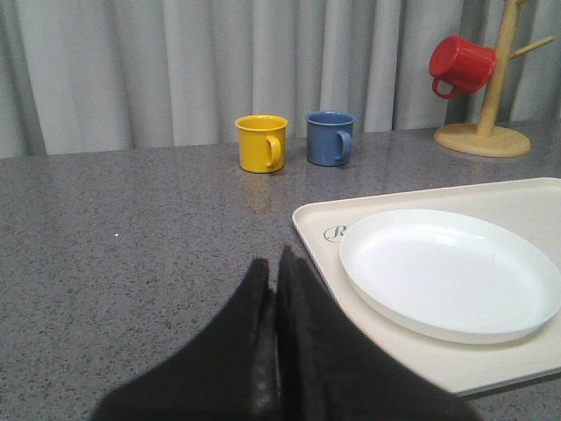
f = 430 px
The range from the camera to the spot at (x=408, y=21) is 762 millimeters.
The camera sees the spot at (x=519, y=139) at a depth of 728 millimeters.
From where the picture was taken, the spot at (x=275, y=261) is about 421 millimeters away.
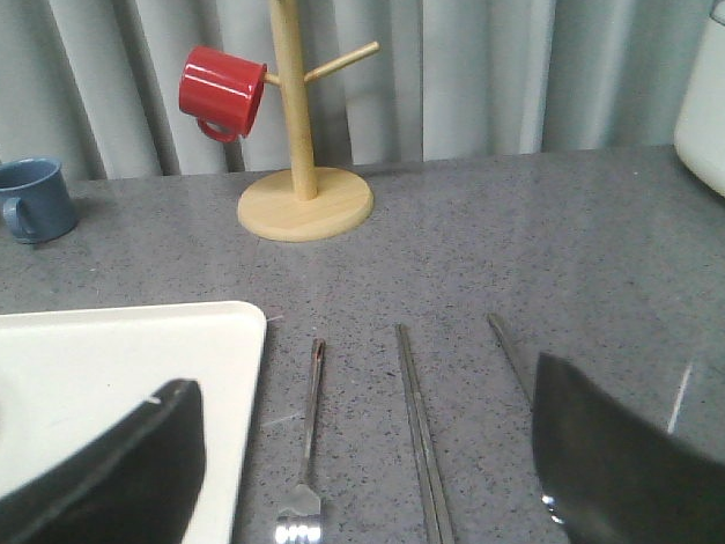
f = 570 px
The range from the camera to the spot at (x=213, y=417) is 395 millimeters.
The camera sees the spot at (x=174, y=168) at a depth of 732 millimeters.
From where the picture was taken, the spot at (x=592, y=68) is about 664 millimeters away.
